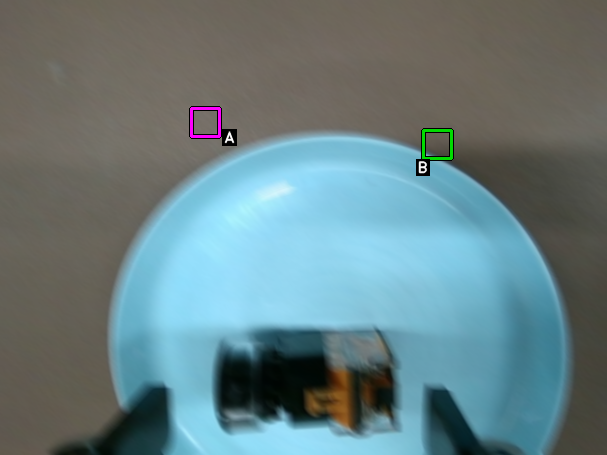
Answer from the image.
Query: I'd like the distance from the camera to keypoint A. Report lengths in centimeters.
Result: 19cm
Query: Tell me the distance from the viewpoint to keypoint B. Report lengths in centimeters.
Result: 17cm
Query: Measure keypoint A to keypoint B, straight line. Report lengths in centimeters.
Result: 10cm
